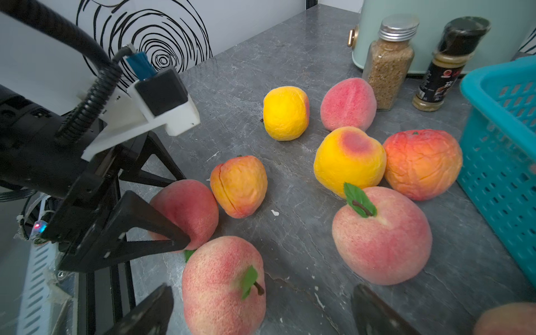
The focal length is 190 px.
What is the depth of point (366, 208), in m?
0.171
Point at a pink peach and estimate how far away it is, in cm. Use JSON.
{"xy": [349, 102], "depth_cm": 24.5}
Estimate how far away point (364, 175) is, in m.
0.194
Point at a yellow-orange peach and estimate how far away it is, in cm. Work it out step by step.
Pixel: (239, 179)
Edge pixels: (229, 159), (253, 212)
Size in pixels = √((253 - 229)² + (212 - 159)²) = 58 px
Physical size ≈ 6.4 cm
Distance = focal length · physical size / size in pixels = 190 · 6.4 / 58 = 21.0 cm
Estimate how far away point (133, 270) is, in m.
0.236
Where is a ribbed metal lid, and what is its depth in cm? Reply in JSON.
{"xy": [399, 26], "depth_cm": 23.1}
